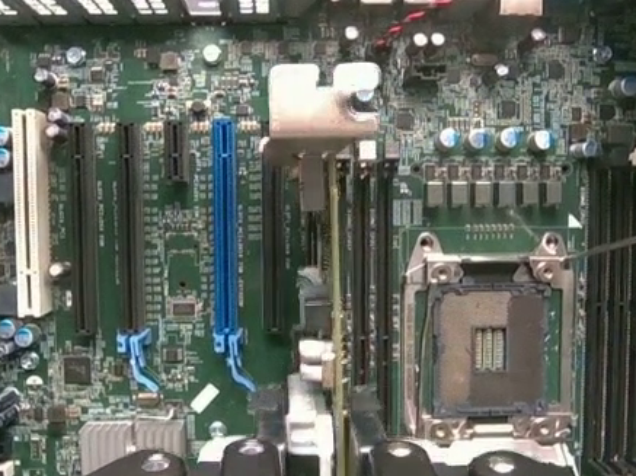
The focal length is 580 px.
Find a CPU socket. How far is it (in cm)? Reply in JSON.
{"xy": [486, 350], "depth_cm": 25.5}
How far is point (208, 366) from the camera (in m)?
0.25
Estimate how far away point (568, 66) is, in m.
0.25
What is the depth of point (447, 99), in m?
0.25
